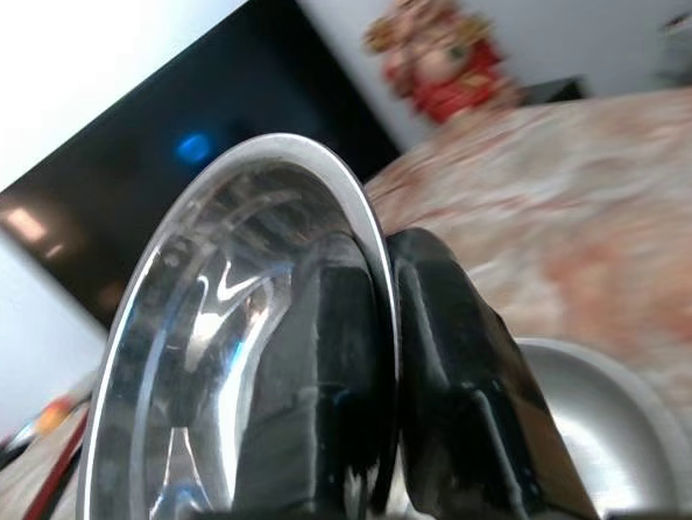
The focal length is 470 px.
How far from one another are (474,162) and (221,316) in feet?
1.812

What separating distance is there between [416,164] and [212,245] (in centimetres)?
66.6

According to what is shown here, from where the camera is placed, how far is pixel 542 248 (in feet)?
1.360

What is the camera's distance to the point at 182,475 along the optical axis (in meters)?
0.171

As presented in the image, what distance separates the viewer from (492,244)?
46.8 cm

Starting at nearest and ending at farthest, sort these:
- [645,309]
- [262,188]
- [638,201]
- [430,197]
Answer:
[262,188] → [645,309] → [638,201] → [430,197]

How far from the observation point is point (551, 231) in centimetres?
42.6

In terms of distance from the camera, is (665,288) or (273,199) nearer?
(273,199)

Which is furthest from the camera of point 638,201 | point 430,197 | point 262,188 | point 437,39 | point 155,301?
point 437,39

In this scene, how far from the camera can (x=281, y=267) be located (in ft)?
0.560

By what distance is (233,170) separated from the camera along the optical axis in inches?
5.99

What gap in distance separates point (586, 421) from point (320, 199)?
18.3cm

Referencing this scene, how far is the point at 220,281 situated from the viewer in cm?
18.3

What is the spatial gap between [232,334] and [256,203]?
0.180 feet

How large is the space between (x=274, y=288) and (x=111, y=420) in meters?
0.080

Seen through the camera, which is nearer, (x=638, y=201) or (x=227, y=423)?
(x=227, y=423)

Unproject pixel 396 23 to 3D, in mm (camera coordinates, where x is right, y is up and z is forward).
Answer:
(124, 576, 1148)

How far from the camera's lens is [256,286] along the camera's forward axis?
0.178 meters

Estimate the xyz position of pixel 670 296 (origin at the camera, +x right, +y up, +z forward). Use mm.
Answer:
(206, -23, 301)

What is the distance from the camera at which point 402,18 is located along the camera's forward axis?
1129mm

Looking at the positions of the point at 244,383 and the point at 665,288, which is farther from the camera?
the point at 665,288

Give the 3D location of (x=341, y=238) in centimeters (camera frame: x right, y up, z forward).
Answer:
(-0.1, 0.4, 9.3)
